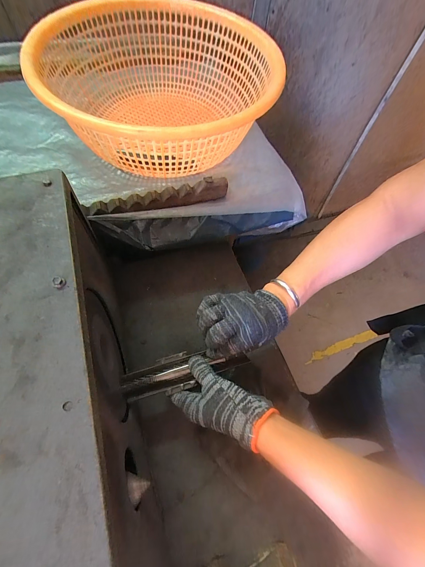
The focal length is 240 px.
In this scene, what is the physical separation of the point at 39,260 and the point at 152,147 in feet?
0.742

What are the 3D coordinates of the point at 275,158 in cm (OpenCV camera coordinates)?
(12.4, -24.8, 52.6)

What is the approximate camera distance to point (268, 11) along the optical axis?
74.5 cm

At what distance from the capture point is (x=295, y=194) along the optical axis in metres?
0.486

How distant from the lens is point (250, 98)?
20.29 inches

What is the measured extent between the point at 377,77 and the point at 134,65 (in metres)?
0.966

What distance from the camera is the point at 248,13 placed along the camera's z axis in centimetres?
71.5

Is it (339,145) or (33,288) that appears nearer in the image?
(33,288)

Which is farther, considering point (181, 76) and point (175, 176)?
point (181, 76)

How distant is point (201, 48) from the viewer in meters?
0.559

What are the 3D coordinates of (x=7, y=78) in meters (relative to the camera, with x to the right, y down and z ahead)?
(-0.488, -0.479, 0.589)

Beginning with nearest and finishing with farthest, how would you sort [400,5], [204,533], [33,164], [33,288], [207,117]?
[33,288]
[204,533]
[33,164]
[207,117]
[400,5]

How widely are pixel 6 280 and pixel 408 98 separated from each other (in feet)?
5.043

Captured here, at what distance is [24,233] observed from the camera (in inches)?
9.97

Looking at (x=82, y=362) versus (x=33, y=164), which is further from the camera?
(x=33, y=164)

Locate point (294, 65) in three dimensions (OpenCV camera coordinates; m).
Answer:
(0.258, -0.698, 0.875)

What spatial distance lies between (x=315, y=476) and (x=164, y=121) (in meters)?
0.645

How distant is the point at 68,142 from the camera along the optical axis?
0.476 meters

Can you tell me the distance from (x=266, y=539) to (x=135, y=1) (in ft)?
2.953

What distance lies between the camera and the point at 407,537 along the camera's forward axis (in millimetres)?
182

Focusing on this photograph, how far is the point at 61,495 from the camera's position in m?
0.146

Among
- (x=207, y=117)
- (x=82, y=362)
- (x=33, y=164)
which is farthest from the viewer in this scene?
(x=207, y=117)

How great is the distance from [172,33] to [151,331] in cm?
60.2
